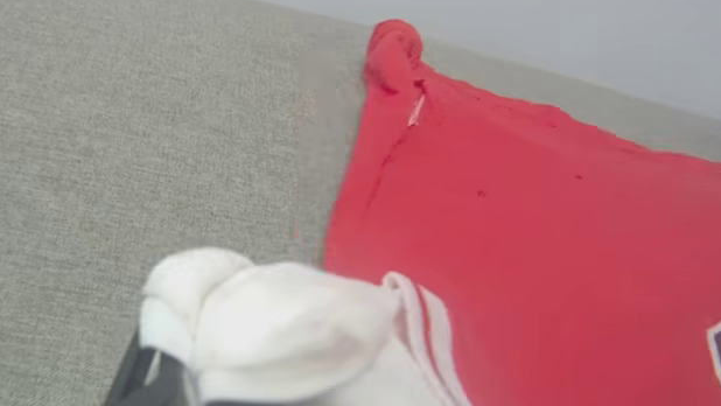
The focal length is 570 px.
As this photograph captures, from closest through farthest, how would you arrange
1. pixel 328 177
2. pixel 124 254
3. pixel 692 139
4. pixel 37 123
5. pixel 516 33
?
pixel 124 254 < pixel 37 123 < pixel 328 177 < pixel 692 139 < pixel 516 33

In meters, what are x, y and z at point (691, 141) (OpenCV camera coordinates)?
(0.206, -0.037, 0.424)

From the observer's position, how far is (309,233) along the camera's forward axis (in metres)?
0.22

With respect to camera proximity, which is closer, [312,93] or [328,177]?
[328,177]

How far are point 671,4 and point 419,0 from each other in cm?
24.1

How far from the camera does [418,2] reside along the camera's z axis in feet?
1.95

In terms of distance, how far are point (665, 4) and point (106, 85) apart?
1.875 ft

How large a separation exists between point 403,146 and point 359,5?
0.33 metres

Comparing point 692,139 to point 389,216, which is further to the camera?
point 692,139

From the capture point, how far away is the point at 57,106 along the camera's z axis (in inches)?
8.81

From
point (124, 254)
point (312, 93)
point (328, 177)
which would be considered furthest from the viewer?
point (312, 93)

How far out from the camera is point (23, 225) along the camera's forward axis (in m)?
0.17

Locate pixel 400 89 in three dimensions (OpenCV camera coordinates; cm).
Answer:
(1.9, -5.9, 32.1)

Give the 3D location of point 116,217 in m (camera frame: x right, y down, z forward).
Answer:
(-0.085, 0.004, 0.190)

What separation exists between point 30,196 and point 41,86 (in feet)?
0.23

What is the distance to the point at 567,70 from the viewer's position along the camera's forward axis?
2.195 ft

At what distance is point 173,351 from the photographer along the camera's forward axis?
0.08 m

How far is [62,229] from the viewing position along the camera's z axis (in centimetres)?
17.8

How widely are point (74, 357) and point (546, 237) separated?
212 mm

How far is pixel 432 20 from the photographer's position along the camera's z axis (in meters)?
0.61

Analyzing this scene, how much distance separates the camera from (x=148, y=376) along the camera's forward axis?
0.07 m

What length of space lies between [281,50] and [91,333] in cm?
22.1
